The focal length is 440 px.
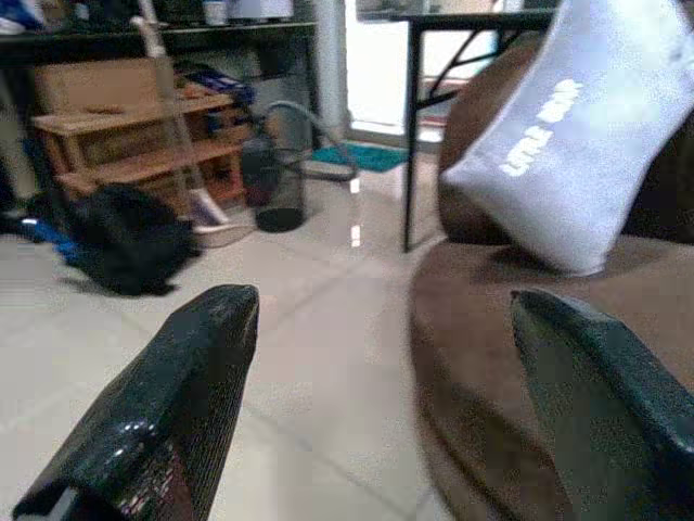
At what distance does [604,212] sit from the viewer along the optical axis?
0.52m

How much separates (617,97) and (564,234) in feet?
0.57

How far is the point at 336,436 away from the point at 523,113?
2.127 feet

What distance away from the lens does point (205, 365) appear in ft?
0.23

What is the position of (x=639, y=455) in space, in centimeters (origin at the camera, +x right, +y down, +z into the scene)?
(4.0, 2.7, 6.1)

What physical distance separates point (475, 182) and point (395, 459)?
0.54 meters

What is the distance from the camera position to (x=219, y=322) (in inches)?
2.98

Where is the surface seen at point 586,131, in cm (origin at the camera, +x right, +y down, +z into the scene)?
(27.1, -14.8, 50.6)

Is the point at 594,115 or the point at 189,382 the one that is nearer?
the point at 189,382

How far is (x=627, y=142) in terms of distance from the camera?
0.52m

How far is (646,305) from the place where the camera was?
510mm

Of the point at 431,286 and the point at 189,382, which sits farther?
the point at 431,286

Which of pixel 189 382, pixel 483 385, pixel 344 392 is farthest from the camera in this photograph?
pixel 344 392

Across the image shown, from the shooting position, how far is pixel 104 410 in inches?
2.37

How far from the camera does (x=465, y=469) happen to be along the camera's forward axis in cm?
56.7

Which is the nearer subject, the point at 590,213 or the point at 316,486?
the point at 590,213

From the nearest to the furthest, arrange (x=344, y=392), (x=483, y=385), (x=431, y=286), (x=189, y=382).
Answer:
(x=189, y=382) < (x=483, y=385) < (x=431, y=286) < (x=344, y=392)

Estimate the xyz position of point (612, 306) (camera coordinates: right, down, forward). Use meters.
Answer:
(0.304, 0.054, 0.512)

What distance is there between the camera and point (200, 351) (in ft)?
0.23

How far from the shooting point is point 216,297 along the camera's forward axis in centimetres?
8.3

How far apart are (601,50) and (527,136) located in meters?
0.14

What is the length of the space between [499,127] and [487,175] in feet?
0.24

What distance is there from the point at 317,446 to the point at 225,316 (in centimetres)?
82.7
